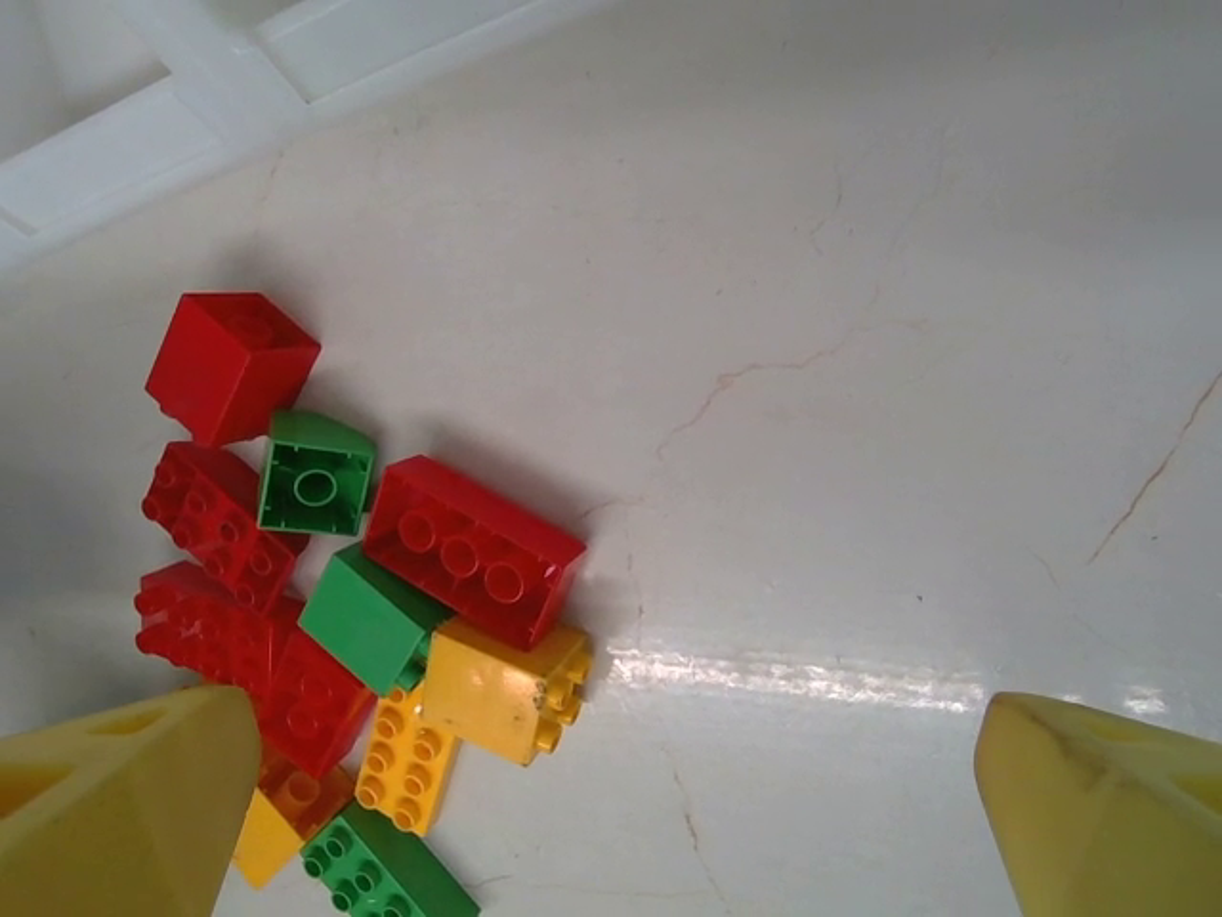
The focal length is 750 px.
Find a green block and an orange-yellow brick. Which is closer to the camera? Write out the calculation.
Green block: pixel (319, 463), depth ≈ 24.0 cm
Orange-yellow brick: pixel (405, 772), depth ≈ 26.5 cm
Compare the depths: 24.0 < 26.5
Closer: green block
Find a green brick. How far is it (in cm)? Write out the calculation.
Location: (371, 619)
Opposite edges: (319, 584), (424, 660)
Size in pixels = √((424 - 319)² + (660 - 584)²) = 130 px
Physical size ≈ 4.0 cm
Depth = focal length × physical size / size in pixels = 750 × 4.0 / 130 = 23.1 cm
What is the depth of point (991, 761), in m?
0.09
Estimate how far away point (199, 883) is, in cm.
8.4
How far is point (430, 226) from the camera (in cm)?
23.0
